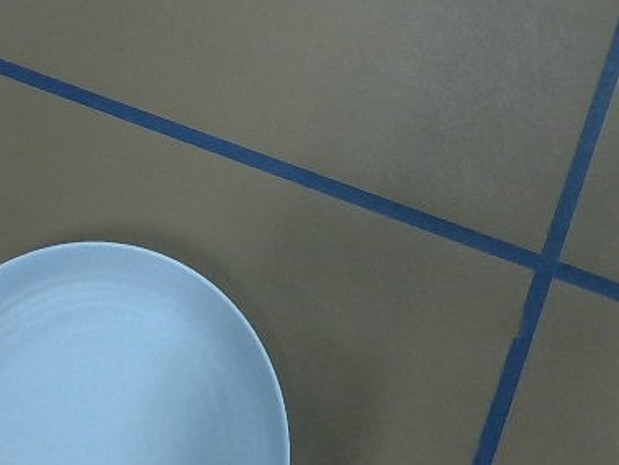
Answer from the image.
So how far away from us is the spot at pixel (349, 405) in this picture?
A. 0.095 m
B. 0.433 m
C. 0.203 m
B

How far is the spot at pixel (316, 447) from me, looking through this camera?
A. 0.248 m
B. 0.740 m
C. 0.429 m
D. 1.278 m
C

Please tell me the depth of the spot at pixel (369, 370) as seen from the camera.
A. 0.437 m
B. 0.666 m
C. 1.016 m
A

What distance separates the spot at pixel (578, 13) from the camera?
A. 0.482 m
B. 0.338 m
A

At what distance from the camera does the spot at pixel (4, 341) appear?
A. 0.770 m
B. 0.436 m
B

